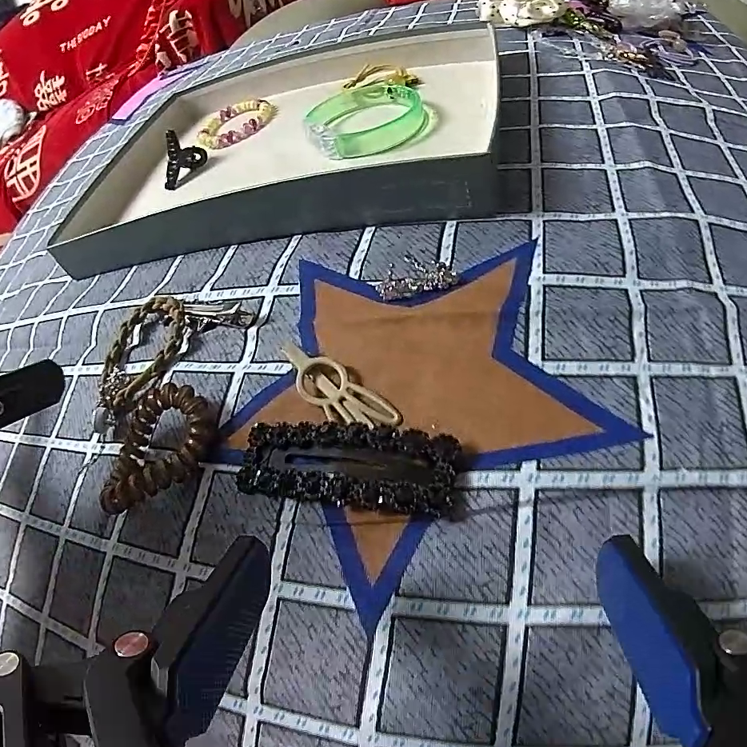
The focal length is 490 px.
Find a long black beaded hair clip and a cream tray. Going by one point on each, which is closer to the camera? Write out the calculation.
Long black beaded hair clip: at (349, 465), depth ~ 15.9 cm
Cream tray: at (265, 187), depth ~ 20.2 cm
Depths: 15.9 < 20.2
Closer: long black beaded hair clip
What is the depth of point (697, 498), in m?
0.136
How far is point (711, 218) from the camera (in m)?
0.191
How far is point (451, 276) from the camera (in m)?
0.195
